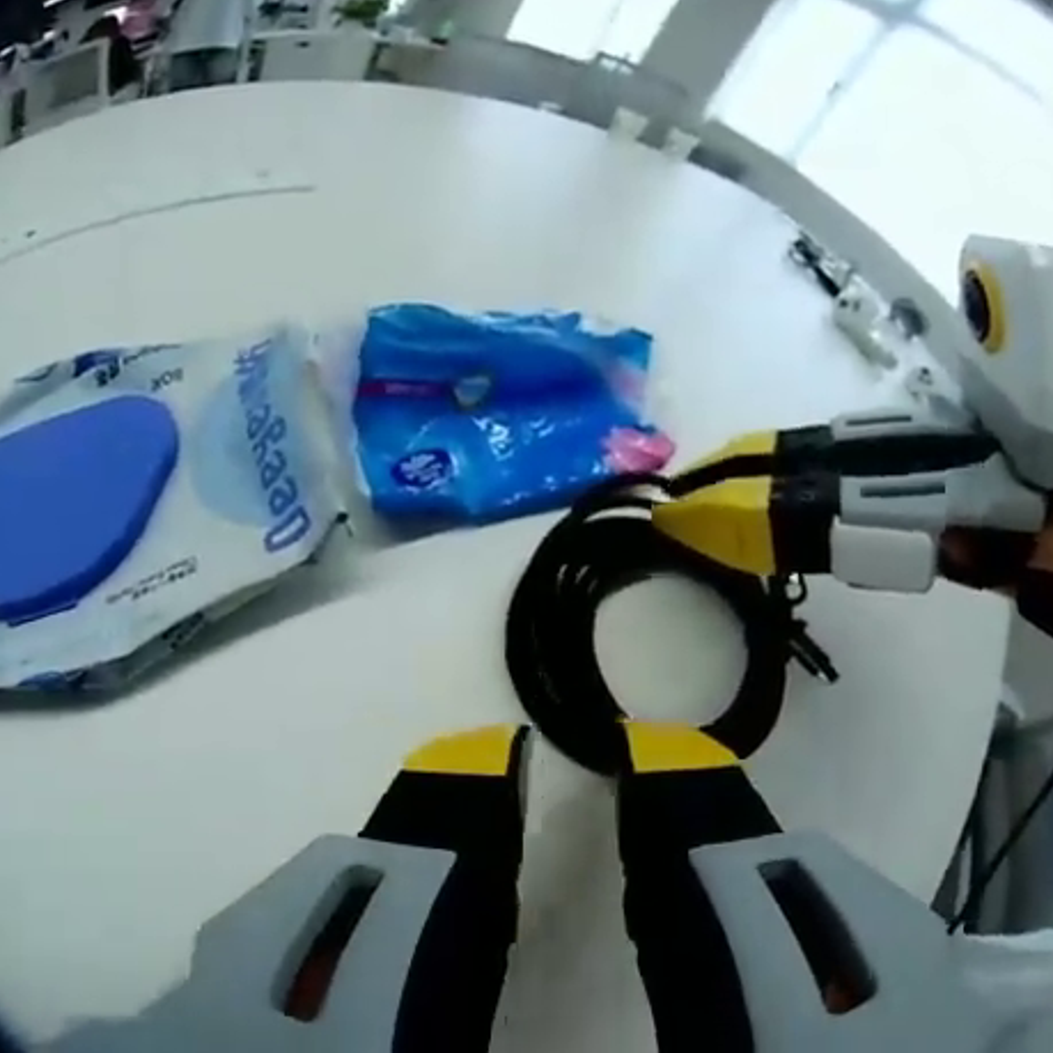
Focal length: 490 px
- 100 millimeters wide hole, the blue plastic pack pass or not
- yes
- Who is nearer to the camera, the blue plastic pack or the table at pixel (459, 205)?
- the blue plastic pack
